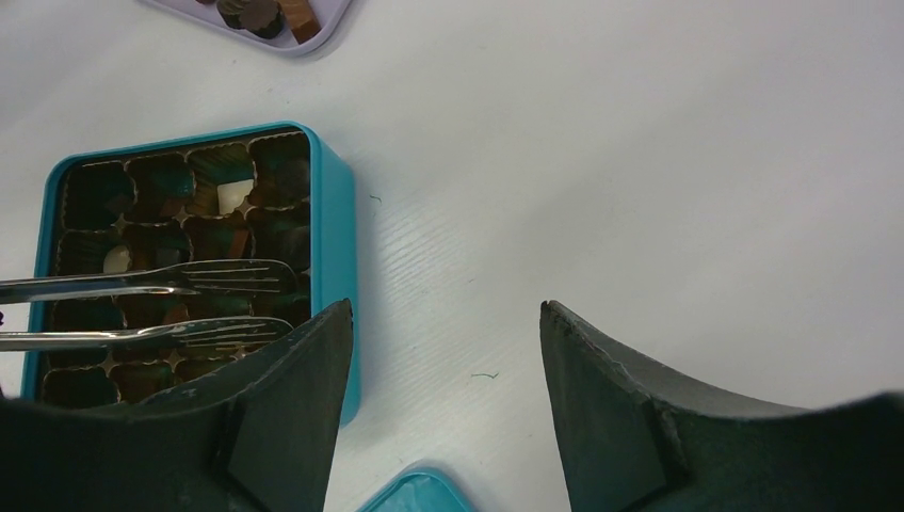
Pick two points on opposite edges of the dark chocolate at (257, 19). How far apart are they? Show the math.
Actual size ≈ 3.1 cm
Edge pixels: (240, 19), (281, 19)
Size in pixels = 281 - 240 = 41 px
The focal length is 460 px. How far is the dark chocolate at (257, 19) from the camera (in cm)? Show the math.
Distance from the camera = focal length · actual size / size in pixels = 460 · 3.1 / 41 = 34.8 cm
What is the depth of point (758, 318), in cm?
26.0
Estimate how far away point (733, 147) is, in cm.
28.1
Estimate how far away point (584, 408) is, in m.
0.10
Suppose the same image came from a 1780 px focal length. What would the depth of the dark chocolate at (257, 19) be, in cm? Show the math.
Distance from the camera = focal length · actual size / size in pixels = 1780 · 3.1 / 41 = 134.6 cm
